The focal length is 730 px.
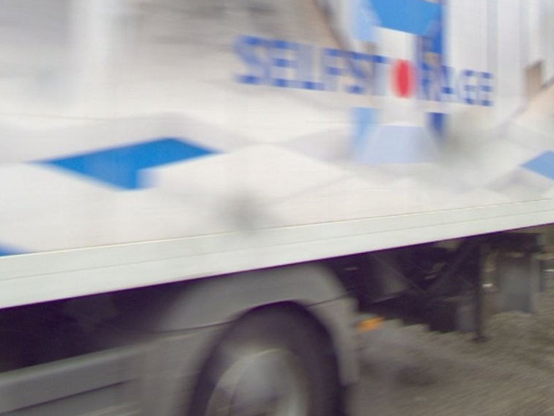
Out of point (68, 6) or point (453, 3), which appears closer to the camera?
point (68, 6)

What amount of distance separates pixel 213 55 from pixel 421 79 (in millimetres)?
1362

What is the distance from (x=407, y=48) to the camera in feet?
11.6

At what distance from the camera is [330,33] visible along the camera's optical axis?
3.13 m

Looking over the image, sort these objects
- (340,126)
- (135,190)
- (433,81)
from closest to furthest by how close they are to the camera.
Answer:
(135,190)
(340,126)
(433,81)

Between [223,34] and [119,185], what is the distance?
72 cm

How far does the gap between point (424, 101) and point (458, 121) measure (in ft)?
1.10

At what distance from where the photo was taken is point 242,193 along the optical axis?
2.79 meters

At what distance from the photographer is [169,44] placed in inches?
99.7

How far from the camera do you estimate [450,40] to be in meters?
3.81

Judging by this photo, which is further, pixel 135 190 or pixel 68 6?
pixel 135 190

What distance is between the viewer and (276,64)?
2909 millimetres

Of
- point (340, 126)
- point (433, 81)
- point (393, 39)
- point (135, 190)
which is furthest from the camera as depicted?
point (433, 81)

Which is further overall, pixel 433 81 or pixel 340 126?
pixel 433 81

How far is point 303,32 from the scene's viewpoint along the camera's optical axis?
9.87 ft

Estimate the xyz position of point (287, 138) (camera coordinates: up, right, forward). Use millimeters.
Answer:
(274, 40, 2962)

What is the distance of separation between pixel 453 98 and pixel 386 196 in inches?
29.5

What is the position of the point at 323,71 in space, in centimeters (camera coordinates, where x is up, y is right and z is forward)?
(57, 20, 313)

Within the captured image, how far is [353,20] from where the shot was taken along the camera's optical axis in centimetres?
325

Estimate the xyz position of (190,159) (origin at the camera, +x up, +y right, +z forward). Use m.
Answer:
(0.17, -0.31, 2.62)

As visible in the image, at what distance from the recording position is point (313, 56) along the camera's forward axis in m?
3.06

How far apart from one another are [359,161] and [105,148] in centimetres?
132

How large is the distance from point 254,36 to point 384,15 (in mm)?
840
